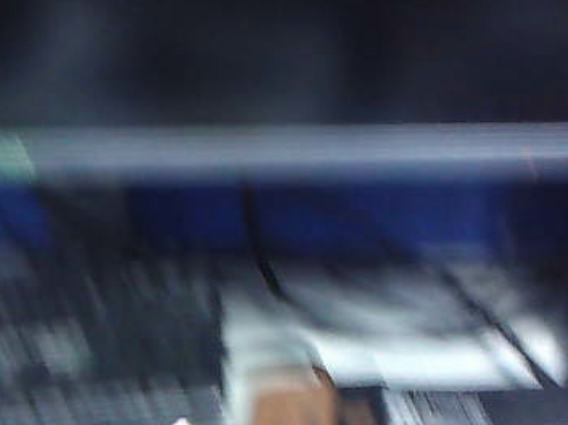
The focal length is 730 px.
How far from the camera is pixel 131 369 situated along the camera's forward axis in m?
0.398

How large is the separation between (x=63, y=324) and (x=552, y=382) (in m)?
0.281

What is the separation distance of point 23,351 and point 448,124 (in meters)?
0.271

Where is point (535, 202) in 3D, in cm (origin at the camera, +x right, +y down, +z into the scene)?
(18.0, -0.8, 54.8)

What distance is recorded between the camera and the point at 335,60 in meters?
0.384

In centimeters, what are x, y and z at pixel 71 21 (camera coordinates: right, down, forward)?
(-11.6, -10.4, 38.6)

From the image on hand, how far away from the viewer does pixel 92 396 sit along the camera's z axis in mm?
386

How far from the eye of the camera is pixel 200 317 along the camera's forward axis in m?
0.430

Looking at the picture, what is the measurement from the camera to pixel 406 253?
567 millimetres

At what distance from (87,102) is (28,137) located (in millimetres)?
44

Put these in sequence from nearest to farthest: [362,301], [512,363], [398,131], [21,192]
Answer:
1. [398,131]
2. [512,363]
3. [362,301]
4. [21,192]

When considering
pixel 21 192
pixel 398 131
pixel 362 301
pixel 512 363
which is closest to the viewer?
pixel 398 131

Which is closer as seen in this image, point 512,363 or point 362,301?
point 512,363

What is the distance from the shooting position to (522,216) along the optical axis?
0.553 metres

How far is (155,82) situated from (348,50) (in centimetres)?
10.6

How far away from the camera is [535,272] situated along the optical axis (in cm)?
53.9

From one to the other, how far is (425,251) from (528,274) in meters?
0.073

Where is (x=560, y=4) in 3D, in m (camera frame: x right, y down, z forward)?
(0.134, -0.101, 0.364)

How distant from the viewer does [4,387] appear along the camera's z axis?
399mm

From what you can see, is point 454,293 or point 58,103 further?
point 454,293

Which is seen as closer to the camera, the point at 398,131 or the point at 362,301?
the point at 398,131

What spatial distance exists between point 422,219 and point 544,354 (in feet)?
0.451

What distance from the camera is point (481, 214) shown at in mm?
556
